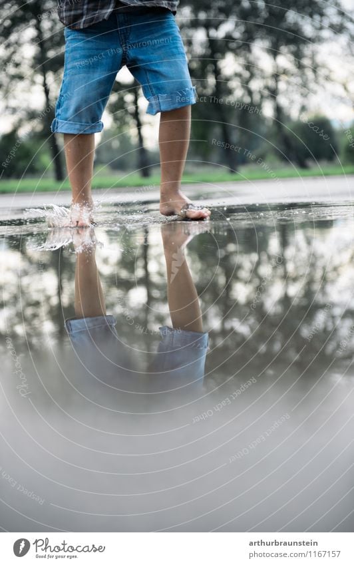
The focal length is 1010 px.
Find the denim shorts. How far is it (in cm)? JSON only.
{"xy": [115, 52], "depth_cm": 330.4}
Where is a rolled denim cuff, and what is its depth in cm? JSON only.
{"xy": [75, 127], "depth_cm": 335.6}
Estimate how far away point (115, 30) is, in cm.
329.0
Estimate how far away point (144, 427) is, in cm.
203.2
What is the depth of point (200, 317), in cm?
234.6
